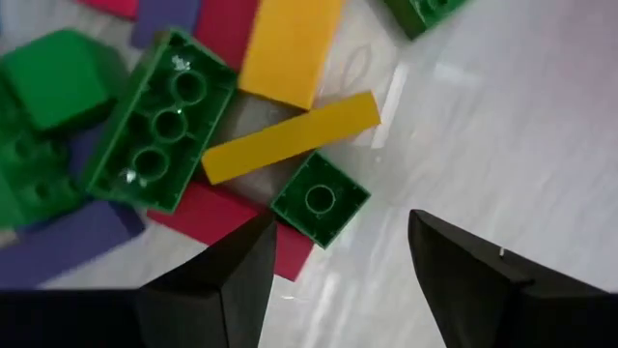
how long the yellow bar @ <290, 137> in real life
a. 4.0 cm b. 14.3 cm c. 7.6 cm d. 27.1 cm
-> c
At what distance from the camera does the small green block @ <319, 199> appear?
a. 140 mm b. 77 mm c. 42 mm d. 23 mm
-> a
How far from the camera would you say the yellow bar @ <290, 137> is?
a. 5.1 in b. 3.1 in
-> a
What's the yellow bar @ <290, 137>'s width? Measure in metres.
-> 0.015 m
